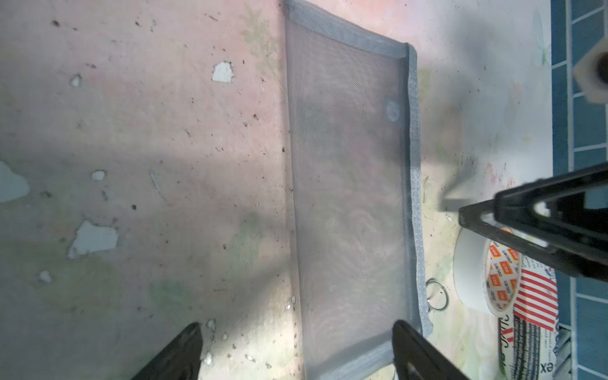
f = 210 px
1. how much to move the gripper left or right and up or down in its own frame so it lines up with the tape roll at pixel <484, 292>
Right: 17.5 centimeters, down: 7.0 centimeters.
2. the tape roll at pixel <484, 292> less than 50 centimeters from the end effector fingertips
Yes.
